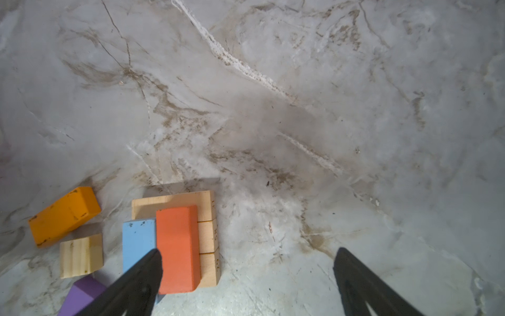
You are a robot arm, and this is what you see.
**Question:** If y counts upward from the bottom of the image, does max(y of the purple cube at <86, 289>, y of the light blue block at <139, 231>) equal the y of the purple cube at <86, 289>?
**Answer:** no

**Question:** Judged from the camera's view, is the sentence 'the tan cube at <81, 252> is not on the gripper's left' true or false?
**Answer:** false

